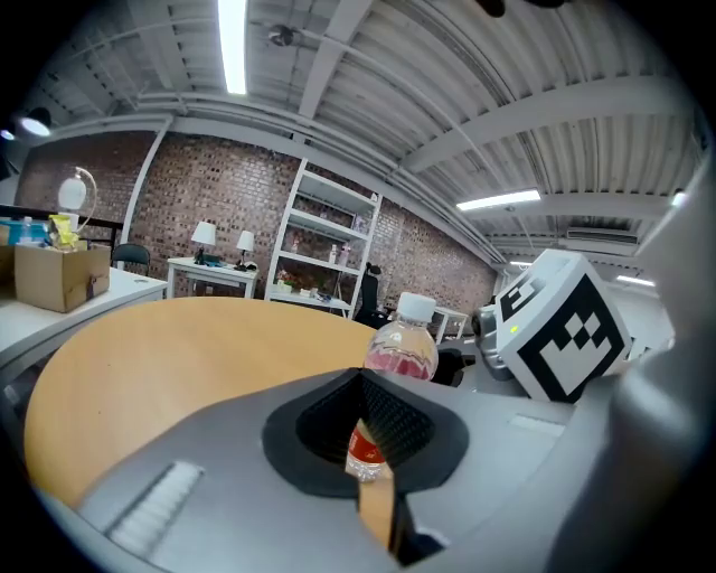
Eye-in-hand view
Seen from the camera, of the point at (416,332) and the point at (377,318) the further one is the point at (377,318).
Seen from the camera, of the point at (352,337) and the point at (333,218) the further one is the point at (333,218).
Along the camera's viewing axis, the point at (369,170) is 2.4m out.
Straight-line distance, the point at (493,182) to the point at (333,218): 2.6m.
By my estimate, the point at (371,282) is 2.4m from the camera.
From the lens, the point at (493,182) is about 2.0m away.
